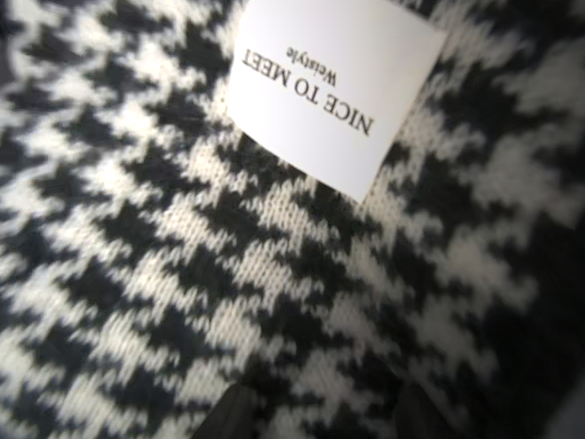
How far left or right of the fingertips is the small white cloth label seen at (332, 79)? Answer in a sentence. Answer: The left/right gap between the gripper fingers and the small white cloth label seen at (332, 79) measures 3 millimetres to the right.
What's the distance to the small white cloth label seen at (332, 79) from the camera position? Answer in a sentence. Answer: The range from the camera to the small white cloth label seen at (332, 79) is 81 millimetres.
